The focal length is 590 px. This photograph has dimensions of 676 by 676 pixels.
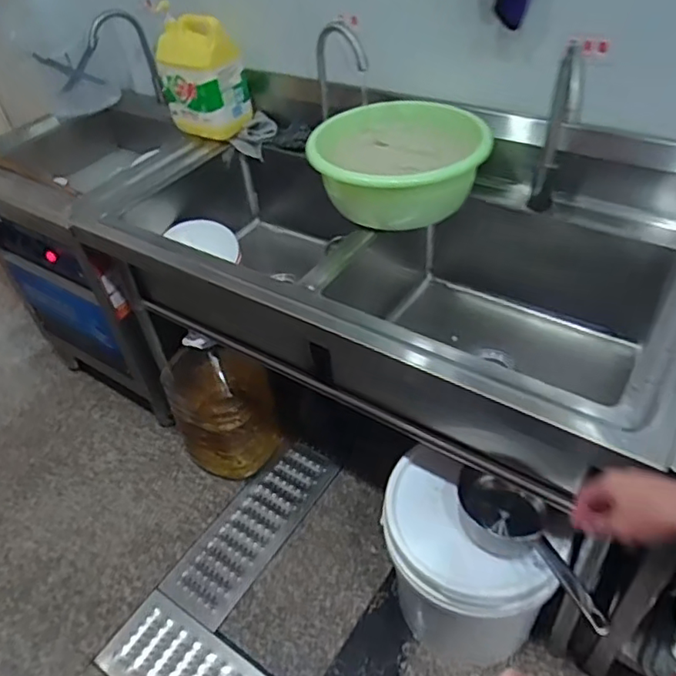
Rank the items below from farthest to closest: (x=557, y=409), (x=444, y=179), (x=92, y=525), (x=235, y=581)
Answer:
(x=92, y=525) → (x=235, y=581) → (x=444, y=179) → (x=557, y=409)

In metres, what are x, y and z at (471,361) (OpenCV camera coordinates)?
(0.198, 0.034, 0.874)

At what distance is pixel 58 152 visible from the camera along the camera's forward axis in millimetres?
1899

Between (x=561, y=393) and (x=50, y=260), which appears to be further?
(x=50, y=260)

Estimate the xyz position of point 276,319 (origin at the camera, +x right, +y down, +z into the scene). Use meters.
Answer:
(-0.106, -0.033, 1.002)

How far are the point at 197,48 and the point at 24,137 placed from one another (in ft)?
2.76

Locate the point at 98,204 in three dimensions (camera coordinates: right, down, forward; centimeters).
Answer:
(-61.0, -34.0, 148.2)

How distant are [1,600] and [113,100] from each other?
1.36 m

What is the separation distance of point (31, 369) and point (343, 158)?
1.50 metres

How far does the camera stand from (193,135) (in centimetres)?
147.7

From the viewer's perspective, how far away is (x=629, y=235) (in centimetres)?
108.3

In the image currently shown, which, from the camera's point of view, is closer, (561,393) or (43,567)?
(561,393)

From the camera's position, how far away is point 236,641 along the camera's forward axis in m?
1.37

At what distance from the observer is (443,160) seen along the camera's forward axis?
1.12m

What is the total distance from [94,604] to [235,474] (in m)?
0.45

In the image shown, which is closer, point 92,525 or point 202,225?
point 202,225

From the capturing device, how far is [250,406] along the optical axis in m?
1.73

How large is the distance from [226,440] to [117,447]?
443 mm

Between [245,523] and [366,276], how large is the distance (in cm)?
74.2

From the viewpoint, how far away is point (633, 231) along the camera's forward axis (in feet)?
3.57

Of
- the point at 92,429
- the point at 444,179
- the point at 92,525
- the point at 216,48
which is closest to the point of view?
the point at 444,179

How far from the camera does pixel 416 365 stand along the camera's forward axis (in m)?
0.88

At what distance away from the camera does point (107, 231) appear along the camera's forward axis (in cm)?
118.9
